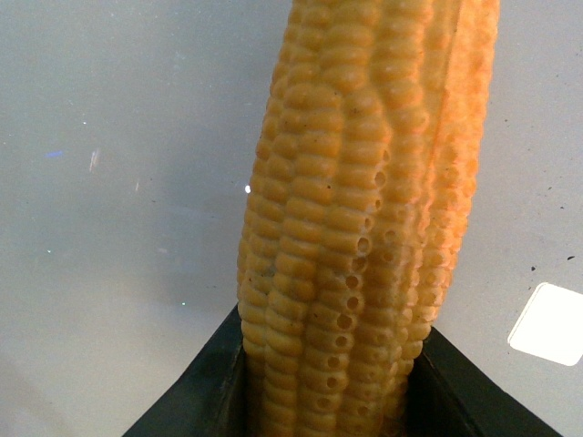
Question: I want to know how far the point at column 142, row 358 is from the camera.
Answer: 133 mm

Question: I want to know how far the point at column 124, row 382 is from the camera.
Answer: 136 mm

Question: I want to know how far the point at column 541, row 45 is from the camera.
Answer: 95 mm

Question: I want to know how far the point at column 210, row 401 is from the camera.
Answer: 60 mm

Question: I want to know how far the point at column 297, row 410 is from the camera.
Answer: 67 mm

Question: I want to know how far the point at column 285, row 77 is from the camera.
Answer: 67 mm

